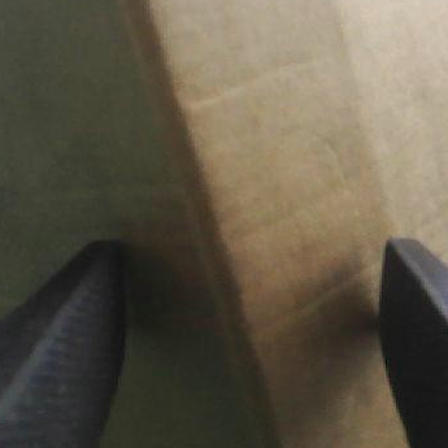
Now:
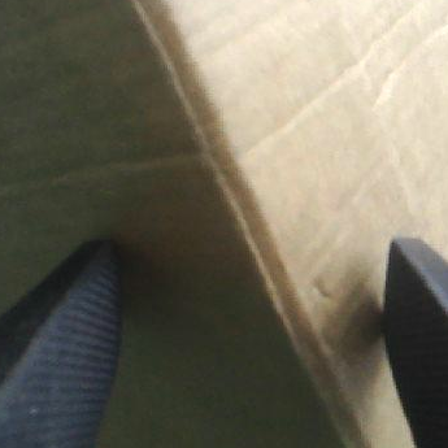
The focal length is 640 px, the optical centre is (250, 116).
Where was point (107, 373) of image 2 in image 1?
on the gripper
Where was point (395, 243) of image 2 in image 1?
on the gripper
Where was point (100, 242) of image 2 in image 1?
on the gripper
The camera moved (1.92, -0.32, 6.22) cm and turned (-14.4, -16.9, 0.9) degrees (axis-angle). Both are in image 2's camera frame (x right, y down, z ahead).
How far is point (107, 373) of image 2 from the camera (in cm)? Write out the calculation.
Same point in image 1: it moves with the camera, so can't triangulate
Depth ≈ 10.8 cm
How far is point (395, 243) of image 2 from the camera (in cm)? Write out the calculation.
Same point in image 1: it moves with the camera, so can't triangulate
Depth ≈ 11.4 cm
